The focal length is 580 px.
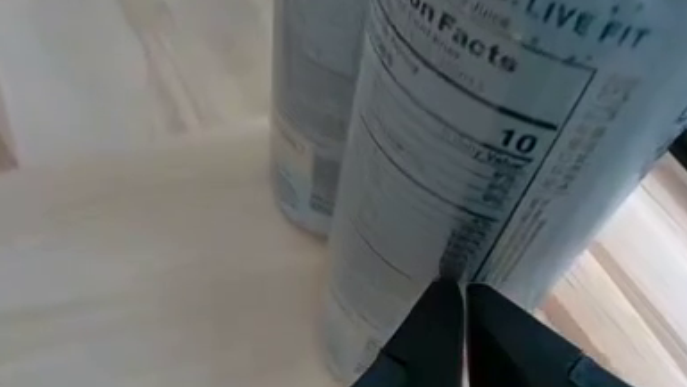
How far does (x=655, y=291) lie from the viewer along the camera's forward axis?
26.4 cm

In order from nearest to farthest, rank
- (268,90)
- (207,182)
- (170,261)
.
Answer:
(170,261)
(207,182)
(268,90)

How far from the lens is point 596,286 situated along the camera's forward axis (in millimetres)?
263

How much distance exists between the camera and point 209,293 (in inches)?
7.57

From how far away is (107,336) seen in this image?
0.593ft

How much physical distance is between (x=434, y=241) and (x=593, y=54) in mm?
46

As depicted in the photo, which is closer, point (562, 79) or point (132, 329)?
point (562, 79)

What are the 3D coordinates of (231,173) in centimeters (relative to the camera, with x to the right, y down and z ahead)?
(-4.1, -0.7, 22.2)

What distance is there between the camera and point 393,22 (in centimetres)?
8.4

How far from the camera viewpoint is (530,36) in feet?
0.228

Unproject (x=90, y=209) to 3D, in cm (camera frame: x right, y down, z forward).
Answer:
(-8.4, 0.5, 20.6)

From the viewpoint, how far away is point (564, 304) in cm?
25.5

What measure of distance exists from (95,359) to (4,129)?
152 millimetres

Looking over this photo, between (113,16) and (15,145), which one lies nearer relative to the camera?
(15,145)

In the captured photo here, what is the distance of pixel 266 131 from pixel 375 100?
14.6 cm

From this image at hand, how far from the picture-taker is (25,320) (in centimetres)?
18.1

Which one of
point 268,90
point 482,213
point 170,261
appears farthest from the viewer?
point 268,90

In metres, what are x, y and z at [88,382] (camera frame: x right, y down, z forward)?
(-0.071, 0.053, 0.172)

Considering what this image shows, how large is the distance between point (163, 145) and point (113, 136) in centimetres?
7.1

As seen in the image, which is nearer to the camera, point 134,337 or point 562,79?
point 562,79

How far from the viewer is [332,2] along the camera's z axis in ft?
0.438

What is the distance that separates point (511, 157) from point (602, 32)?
0.023m
